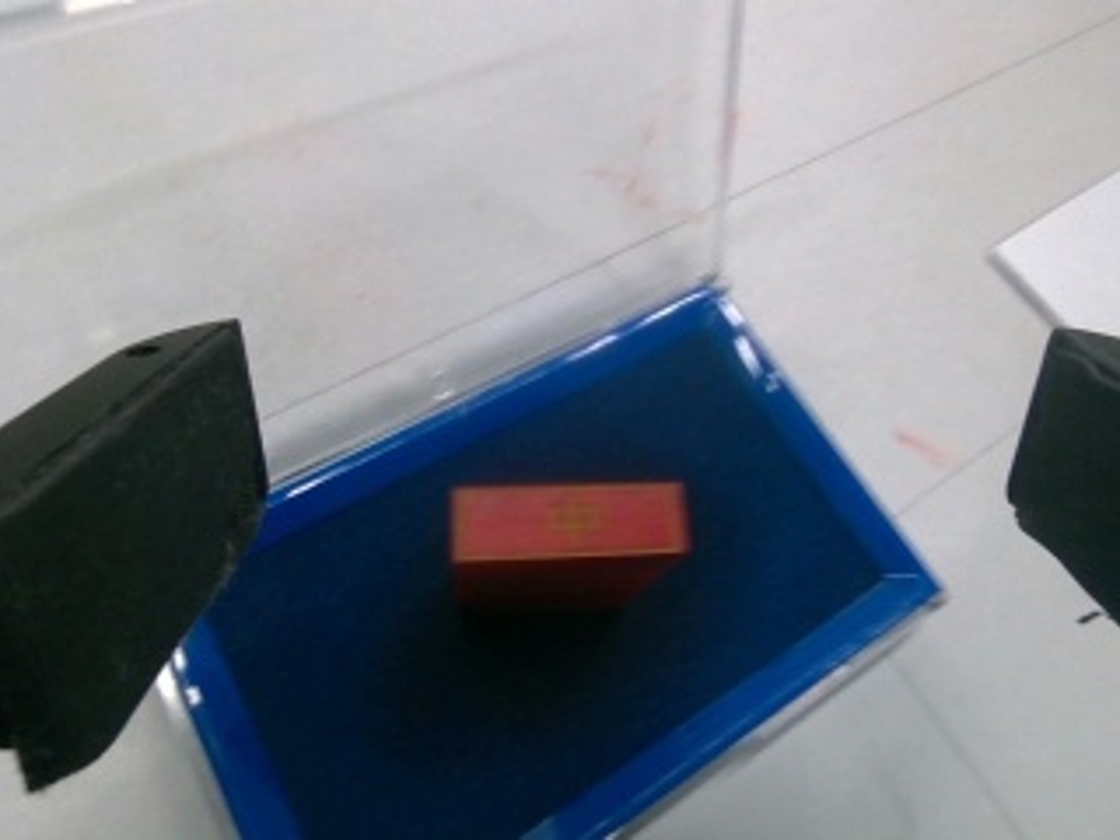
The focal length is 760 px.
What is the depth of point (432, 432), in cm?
14.9
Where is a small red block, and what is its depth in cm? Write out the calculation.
Pixel: (572, 540)
Edges: (452, 548), (687, 543)
Size in the image = sqrt((687 - 452)**2 + (548 - 543)**2) = 235 px
Physical size ~ 3.2 cm
Distance from the camera = focal length * physical size / size in the image = 760 * 3.2 / 235 = 10.3 cm
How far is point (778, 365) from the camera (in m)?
0.187
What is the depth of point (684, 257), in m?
0.197
